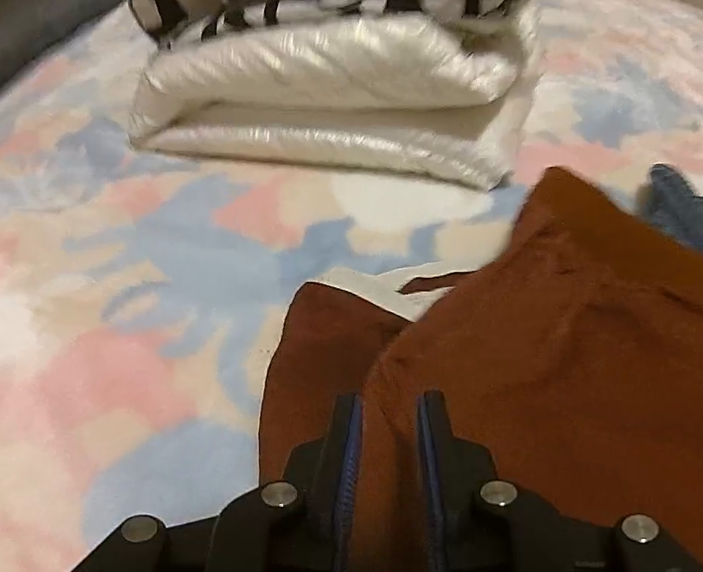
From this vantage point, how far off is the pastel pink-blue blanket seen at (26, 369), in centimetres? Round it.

22

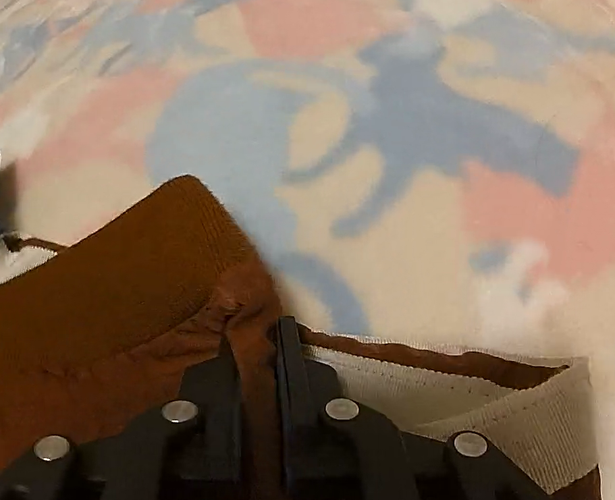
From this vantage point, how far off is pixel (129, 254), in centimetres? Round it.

15

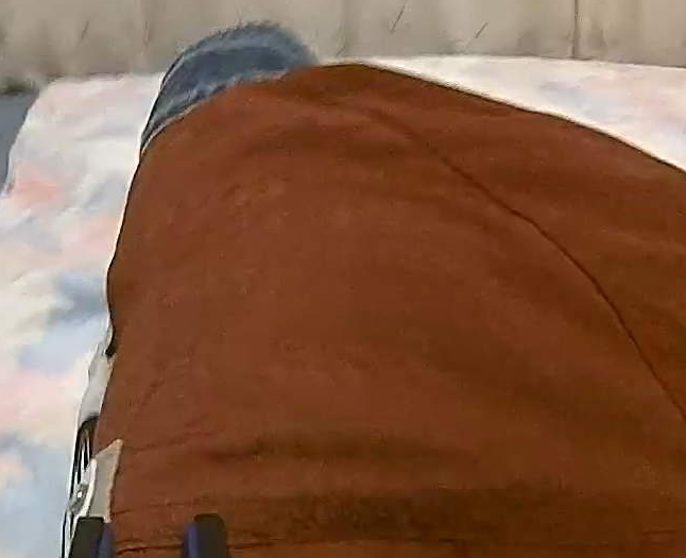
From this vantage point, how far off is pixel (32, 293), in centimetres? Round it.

54

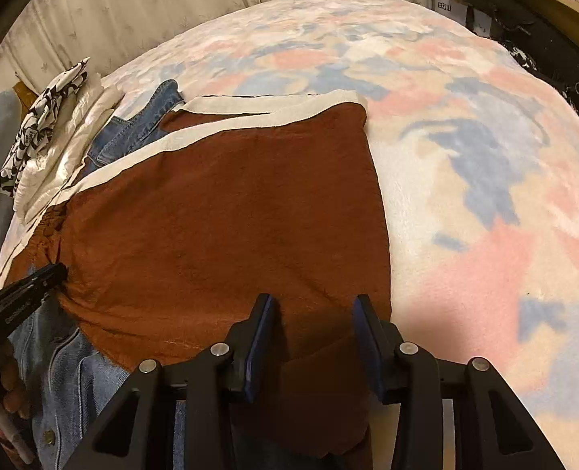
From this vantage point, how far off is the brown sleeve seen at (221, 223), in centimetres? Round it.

19

